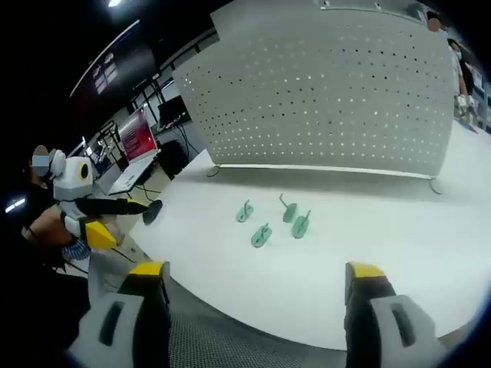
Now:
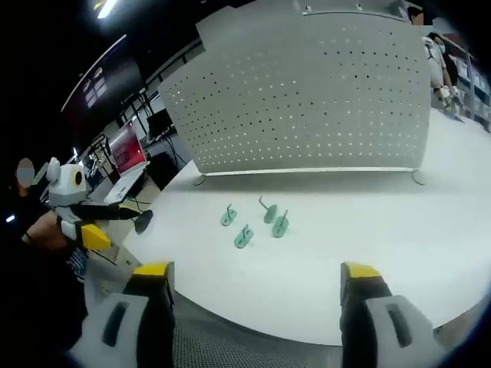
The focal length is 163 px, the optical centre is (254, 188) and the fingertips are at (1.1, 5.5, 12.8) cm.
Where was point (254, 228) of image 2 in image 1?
[272, 227]
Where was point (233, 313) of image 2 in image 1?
[244, 313]
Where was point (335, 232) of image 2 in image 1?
[352, 235]
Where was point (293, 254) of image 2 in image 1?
[312, 256]
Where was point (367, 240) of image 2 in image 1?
[380, 244]
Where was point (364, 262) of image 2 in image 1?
[369, 262]
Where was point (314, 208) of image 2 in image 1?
[332, 209]
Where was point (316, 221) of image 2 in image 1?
[335, 222]
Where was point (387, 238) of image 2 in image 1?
[399, 244]
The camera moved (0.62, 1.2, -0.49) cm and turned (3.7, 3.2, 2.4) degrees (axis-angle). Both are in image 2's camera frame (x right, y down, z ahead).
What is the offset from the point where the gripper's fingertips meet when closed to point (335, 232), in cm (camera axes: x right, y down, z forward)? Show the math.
Same point in image 1: (352, 235)
Lens distortion: too large to triangulate
Depth by eye ~ 25.7 cm
Right of the camera ~ 14.4 cm
Down from the camera ~ 7.9 cm
Offset = (right, down, depth) - fingertips = (14.4, 7.9, 25.7) - (1.1, 5.5, 12.8) = (13.3, 2.4, 12.9) cm
Would closing now pinch that exact spot? no
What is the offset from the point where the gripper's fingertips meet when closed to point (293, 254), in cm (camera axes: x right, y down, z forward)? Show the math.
Same point in image 1: (312, 256)
Lens distortion: too large to triangulate
Depth by eye ~ 25.5 cm
Right of the camera ~ 6.5 cm
Down from the camera ~ 11.3 cm
Offset = (right, down, depth) - fingertips = (6.5, 11.3, 25.5) - (1.1, 5.5, 12.8) = (5.4, 5.8, 12.7) cm
Would closing now pinch that exact spot? no
